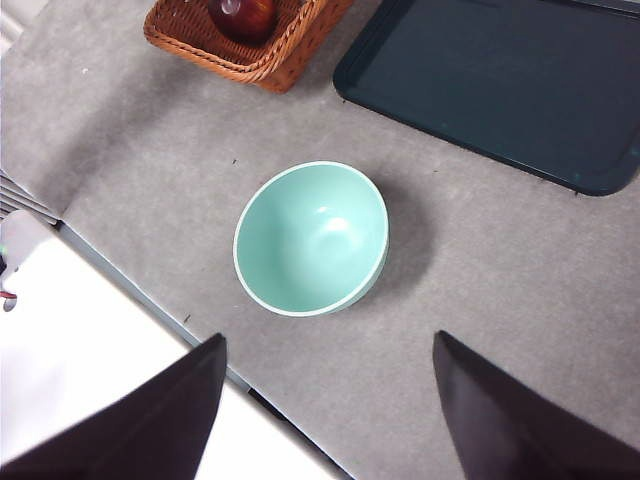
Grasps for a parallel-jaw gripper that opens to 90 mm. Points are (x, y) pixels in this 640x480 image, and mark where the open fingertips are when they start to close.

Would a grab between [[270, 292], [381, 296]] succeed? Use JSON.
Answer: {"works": false, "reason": "finger_hits_object"}

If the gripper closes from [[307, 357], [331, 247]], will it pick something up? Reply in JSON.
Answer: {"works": true}

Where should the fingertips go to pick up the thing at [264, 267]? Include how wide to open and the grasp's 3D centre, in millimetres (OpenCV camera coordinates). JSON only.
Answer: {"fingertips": [[238, 309], [322, 245]], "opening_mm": 82, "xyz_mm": [-37, 30, 349]}

